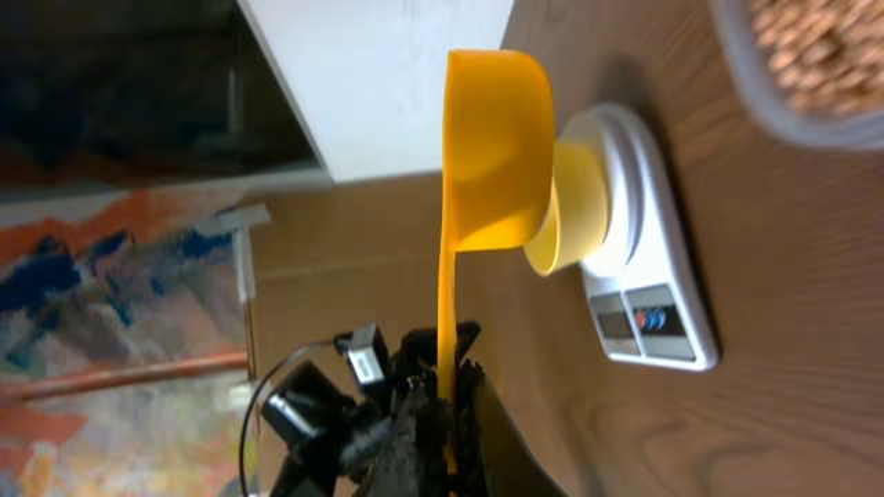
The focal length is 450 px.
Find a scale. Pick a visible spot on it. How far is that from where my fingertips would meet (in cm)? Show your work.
Where the fingertips would meet: at (436, 410), depth ≈ 9.5 cm
Scale: at (640, 280), depth ≈ 34.8 cm
Ahead = object depth − fingertip depth = 34.8 − 9.5 = 25.3 cm
Right of the fingertips ≈ 15.8 cm
Down from the fingertips ≈ -0.8 cm
Total distance = √(ahead² + right² + down²) = √(25.3² + 15.8² + (-0.8)²) = 29.8 cm
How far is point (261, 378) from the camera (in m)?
1.096
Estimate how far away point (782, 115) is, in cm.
14.8
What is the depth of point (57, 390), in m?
1.054
